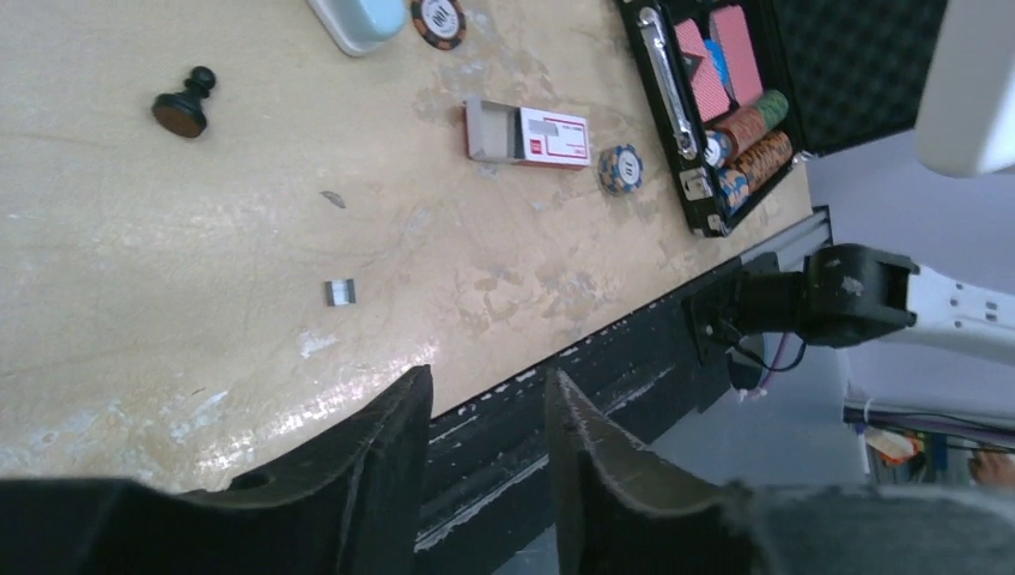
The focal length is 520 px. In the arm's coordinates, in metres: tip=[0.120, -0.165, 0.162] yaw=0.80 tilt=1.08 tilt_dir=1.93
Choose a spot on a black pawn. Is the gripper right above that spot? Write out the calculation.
Black pawn: pixel (177, 113)
Where the gripper would land: (311, 355)
Error right in the image ≈ -0.068 m
Error up in the image ≈ 0.106 m
Image right, in the arm's axes = (cos(yaw), sin(yaw)) = (cos(0.80), sin(0.80)) = (0.697, 0.717)
Image up, in the arm's axes = (-sin(yaw), cos(yaw)) = (-0.717, 0.697)
Move = error right × image right + error up × image up = -0.068 × (0.697, 0.717) + 0.106 × (-0.717, 0.697) = (-0.123, 0.025) m
New position = tip + move = (0.120, -0.165) + (-0.123, 0.025) = (-0.003, -0.140) m
Length of the move = √((-0.123)² + 0.025²) = 0.126 m
Lined up (within 0.02 m)? 0.126 ≥ 0.02, so no
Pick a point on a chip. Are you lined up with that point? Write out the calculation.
Chip: pixel (445, 30)
Where the gripper would land: (311, 355)
Error right in the image ≈ 0.072 m
Error up in the image ≈ 0.205 m
Image right, in the arm's axes = (cos(yaw), sin(yaw)) = (cos(0.80), sin(0.80)) = (0.697, 0.717)
Image up, in the arm's axes = (-sin(yaw), cos(yaw)) = (-0.717, 0.697)
Move = error right × image right + error up × image up = 0.072 × (0.697, 0.717) + 0.205 × (-0.717, 0.697) = (-0.097, 0.195) m
New position = tip + move = (0.120, -0.165) + (-0.097, 0.195) = (0.023, 0.030) m
Length of the move = √((-0.097)² + 0.195²) = 0.218 m
Lined up (within 0.02 m)? 0.218 ≥ 0.02, so no
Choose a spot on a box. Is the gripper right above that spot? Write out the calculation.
Box: pixel (516, 134)
Where the gripper would land: (311, 355)
Error right in the image ≈ 0.129 m
Error up in the image ≈ 0.150 m
Image right, in the arm's axes = (cos(yaw), sin(yaw)) = (cos(0.80), sin(0.80)) = (0.697, 0.717)
Image up, in the arm's axes = (-sin(yaw), cos(yaw)) = (-0.717, 0.697)
Move = error right × image right + error up × image up = 0.129 × (0.697, 0.717) + 0.150 × (-0.717, 0.697) = (-0.018, 0.197) m
New position = tip + move = (0.120, -0.165) + (-0.018, 0.197) = (0.102, 0.032) m
Length of the move = √((-0.018)² + 0.197²) = 0.198 m
Lined up (within 0.02 m)? 0.198 ≥ 0.02, so no
